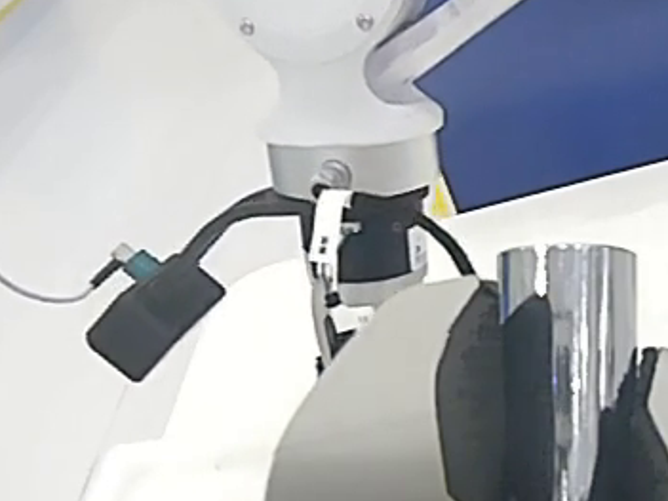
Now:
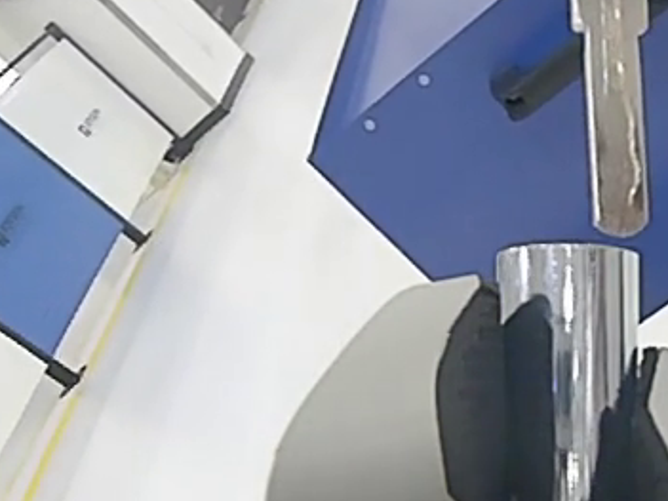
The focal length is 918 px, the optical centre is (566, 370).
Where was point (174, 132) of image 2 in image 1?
out of view
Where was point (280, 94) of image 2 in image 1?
out of view
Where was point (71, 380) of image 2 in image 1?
out of view
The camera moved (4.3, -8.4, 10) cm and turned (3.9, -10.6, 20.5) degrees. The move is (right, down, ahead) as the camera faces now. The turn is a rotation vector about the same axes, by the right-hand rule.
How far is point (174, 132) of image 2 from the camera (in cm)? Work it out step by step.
Match in image 1: out of view, so can't triangulate
Depth by eye ≈ 620.2 cm
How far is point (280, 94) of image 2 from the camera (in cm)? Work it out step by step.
Match in image 1: out of view, so can't triangulate
Depth by eye ≈ 553.2 cm
